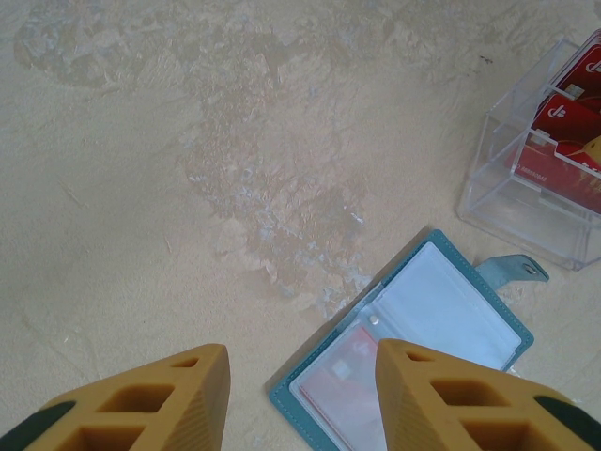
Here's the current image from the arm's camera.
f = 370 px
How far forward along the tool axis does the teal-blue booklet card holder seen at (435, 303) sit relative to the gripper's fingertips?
roughly 5.1 in
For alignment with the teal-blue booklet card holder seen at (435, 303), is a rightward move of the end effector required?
yes
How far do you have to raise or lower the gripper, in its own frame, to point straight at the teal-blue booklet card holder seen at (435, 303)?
down by 3.3 in
